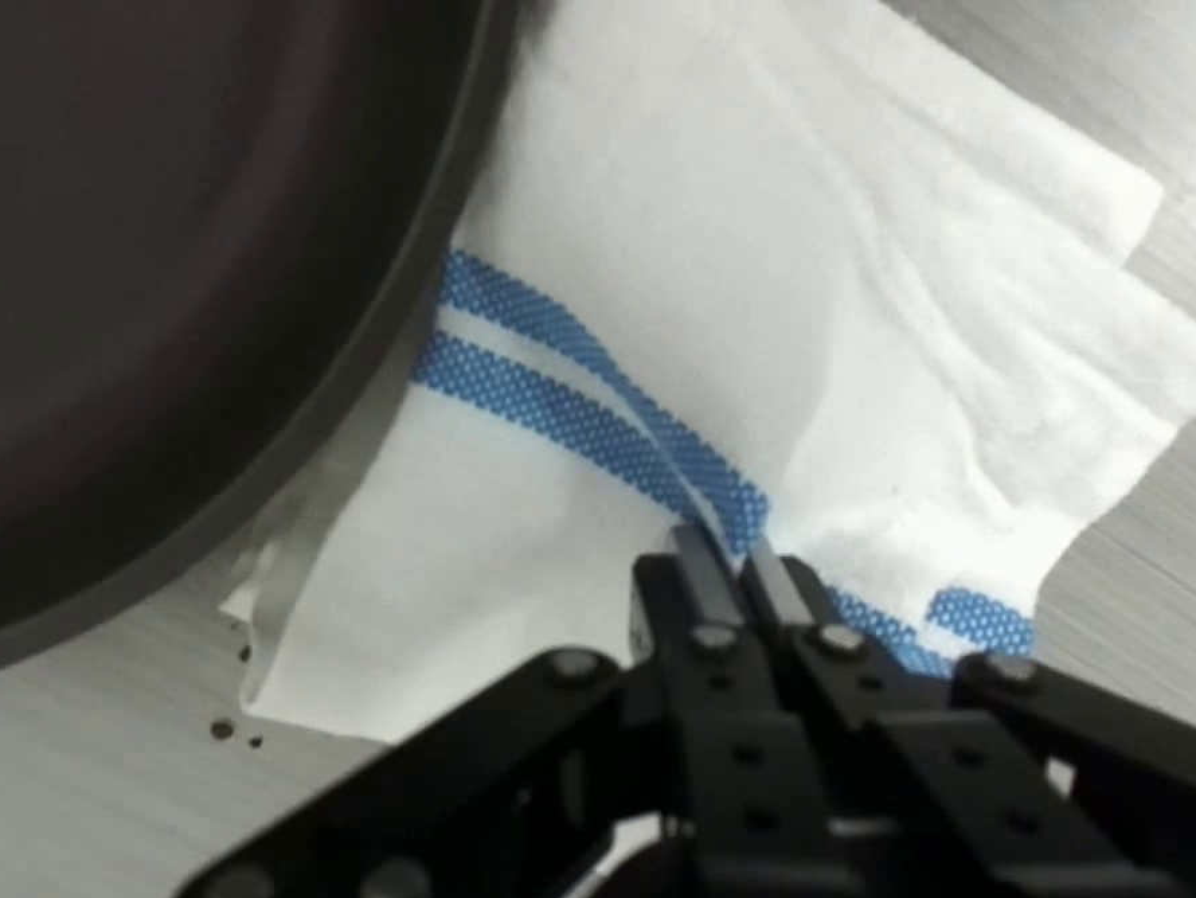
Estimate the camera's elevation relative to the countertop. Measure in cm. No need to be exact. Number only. 22
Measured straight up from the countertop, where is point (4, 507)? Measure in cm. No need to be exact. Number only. 2
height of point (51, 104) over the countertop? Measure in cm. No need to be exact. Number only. 0
